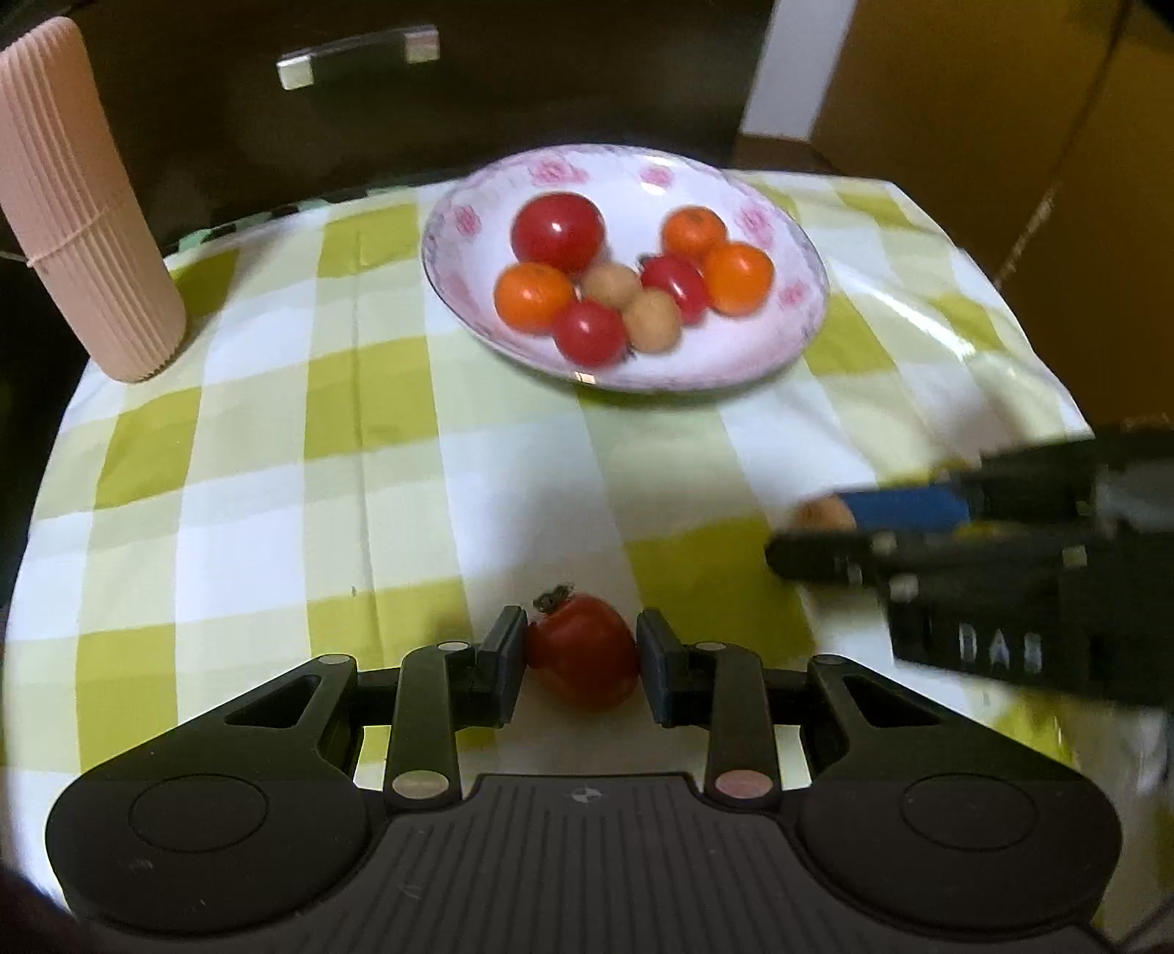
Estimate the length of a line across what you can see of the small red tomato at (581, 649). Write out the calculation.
Physical size ≈ 2.9 cm
Edges: (559, 695), (605, 602)
Size in the image = √((605 - 559)² + (695 - 602)²) = 104 px
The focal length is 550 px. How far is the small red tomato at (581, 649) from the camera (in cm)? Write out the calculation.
Distance from the camera = focal length · physical size / size in the image = 550 · 2.9 / 104 = 15.3 cm
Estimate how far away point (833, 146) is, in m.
0.731
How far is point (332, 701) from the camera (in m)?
0.079
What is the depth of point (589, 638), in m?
0.140
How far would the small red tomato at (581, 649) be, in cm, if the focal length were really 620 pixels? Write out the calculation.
Distance from the camera = focal length · physical size / size in the image = 620 · 2.9 / 104 = 17.3 cm
